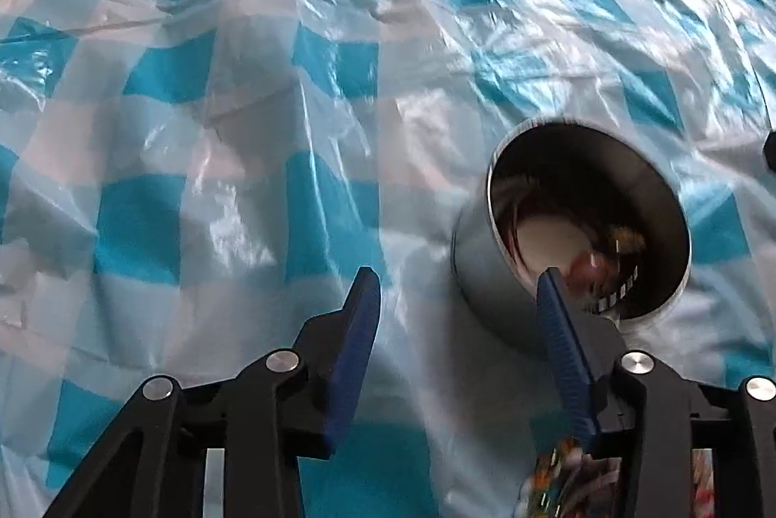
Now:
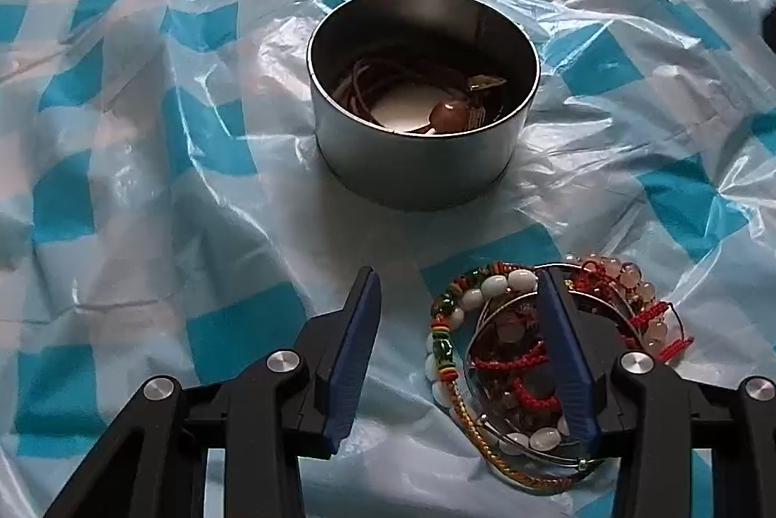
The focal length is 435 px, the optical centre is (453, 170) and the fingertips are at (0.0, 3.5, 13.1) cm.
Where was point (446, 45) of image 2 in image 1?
[594, 179]
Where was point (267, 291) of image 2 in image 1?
[392, 427]
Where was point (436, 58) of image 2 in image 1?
[586, 197]
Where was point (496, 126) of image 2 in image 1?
[649, 320]
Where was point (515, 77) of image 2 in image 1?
[660, 251]
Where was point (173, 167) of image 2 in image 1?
[293, 247]
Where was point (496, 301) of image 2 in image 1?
[593, 470]
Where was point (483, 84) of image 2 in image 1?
[627, 244]
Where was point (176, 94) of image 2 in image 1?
[310, 159]
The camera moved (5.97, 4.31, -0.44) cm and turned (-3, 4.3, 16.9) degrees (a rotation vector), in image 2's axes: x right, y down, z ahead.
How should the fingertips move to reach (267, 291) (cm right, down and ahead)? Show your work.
Same point in image 1: (392, 427)
Lens distortion: too large to triangulate
Depth ≈ 13.8 cm
Right of the camera ≈ -6.5 cm
Down from the camera ≈ 4.2 cm
From the fingertips = (right, down, depth) − fingertips = (-6.5, 4.2, 13.8) − (0.0, 3.5, 13.1) = (-6.5, 0.7, 0.7) cm
Between the fingers? no
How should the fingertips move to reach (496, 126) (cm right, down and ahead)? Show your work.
Same point in image 1: (649, 320)
Lens distortion: too large to triangulate
Depth ≈ 15.9 cm
Right of the camera = (x − centre x) × depth ÷ focal length = (496 − 453) × 15.9 ÷ 435 = 1.6 cm
Down from the camera = (y − centre y) × depth ÷ focal length = (126 − 170) × 15.9 ÷ 435 = -1.6 cm
From the fingertips = (right, down, depth) − fingertips = (1.6, -1.6, 15.9) − (0.0, 3.5, 13.1) = (1.6, -5.1, 2.8) cm
Between the fingers? no
